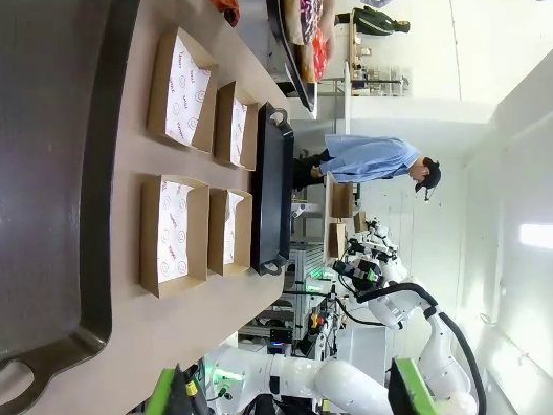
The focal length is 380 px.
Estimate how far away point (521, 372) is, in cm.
300.8
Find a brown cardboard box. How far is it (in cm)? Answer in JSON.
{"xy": [198, 196], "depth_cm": 53.5}
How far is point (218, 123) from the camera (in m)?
0.606
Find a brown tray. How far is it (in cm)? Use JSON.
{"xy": [49, 47], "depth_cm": 24.6}
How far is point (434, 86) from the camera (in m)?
4.240
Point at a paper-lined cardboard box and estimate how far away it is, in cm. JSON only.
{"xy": [184, 82], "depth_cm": 49.0}
